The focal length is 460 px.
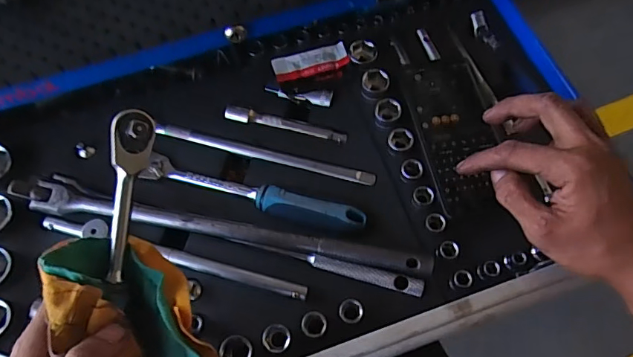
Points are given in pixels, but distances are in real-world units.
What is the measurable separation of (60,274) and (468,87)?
1.275 ft

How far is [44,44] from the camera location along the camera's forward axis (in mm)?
403

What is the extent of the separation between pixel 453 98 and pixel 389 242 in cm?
16.0

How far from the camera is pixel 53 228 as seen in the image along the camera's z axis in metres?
0.42

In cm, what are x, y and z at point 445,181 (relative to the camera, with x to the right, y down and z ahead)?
(11.6, 0.2, 41.0)

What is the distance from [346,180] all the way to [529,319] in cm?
91.6

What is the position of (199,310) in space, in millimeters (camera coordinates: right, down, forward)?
(-99, 111, 384)

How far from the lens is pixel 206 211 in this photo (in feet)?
1.39

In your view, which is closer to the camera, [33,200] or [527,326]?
[33,200]

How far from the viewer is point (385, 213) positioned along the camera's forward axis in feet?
1.36

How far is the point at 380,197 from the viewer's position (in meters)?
0.42

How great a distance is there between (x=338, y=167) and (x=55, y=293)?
256mm

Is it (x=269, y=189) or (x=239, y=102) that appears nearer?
(x=269, y=189)

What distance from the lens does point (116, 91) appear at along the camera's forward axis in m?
0.51

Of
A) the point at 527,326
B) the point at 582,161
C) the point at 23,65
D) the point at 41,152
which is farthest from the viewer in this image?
the point at 527,326

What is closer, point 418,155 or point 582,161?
point 582,161

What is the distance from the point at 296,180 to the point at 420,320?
16.7cm

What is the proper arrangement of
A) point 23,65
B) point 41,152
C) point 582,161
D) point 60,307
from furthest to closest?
point 41,152 → point 23,65 → point 582,161 → point 60,307

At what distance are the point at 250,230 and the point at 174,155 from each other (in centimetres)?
11.4

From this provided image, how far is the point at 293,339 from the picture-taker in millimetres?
364

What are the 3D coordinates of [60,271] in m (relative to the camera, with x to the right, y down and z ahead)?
(-0.149, 0.054, 0.266)

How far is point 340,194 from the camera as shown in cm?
42.2

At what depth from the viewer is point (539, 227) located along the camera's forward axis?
0.33m
